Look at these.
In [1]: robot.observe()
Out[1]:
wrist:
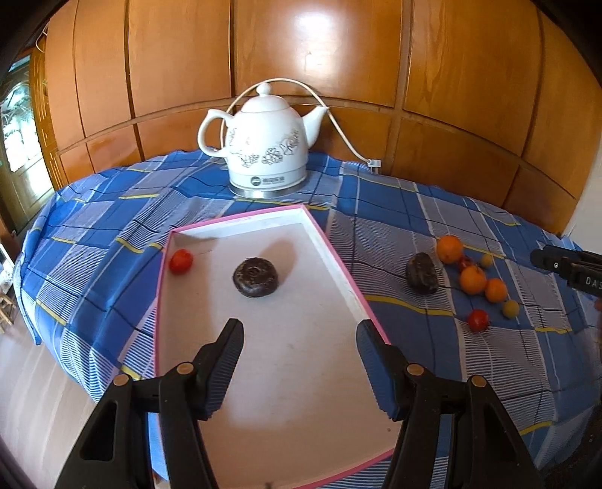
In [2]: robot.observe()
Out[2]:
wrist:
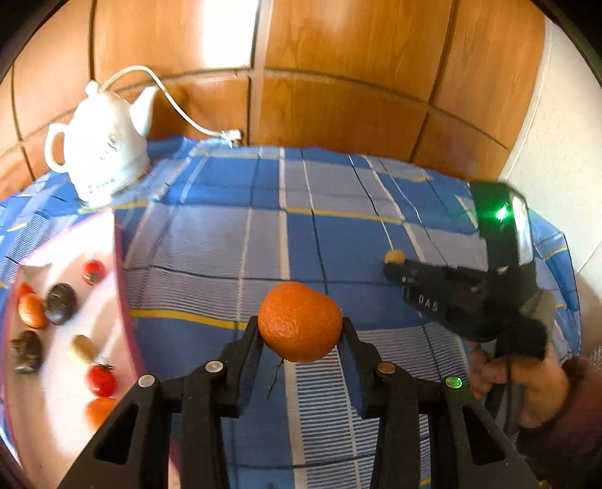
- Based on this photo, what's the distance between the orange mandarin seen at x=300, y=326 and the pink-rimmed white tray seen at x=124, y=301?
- 15.8 cm.
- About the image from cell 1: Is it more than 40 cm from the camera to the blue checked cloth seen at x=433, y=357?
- No.
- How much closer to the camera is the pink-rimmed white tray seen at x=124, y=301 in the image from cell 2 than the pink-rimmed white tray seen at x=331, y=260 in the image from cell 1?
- 9.5 cm.
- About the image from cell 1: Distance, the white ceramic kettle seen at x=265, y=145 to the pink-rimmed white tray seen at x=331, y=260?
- 21.3 cm.
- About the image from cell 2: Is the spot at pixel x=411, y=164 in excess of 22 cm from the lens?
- Yes.
